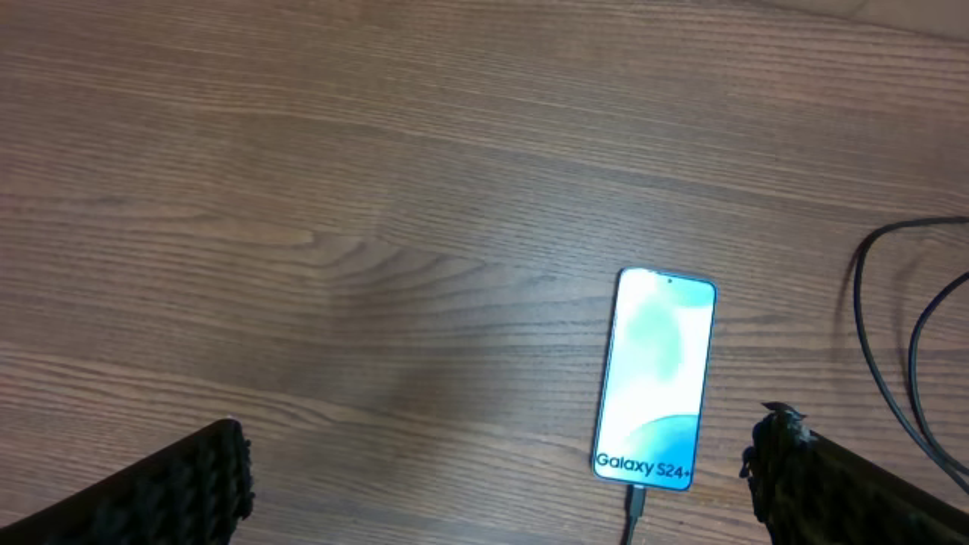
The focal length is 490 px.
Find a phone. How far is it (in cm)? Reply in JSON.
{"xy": [647, 430], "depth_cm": 36.3}
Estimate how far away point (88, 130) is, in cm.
37.5
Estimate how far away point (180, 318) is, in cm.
36.5
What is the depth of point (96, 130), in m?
0.375
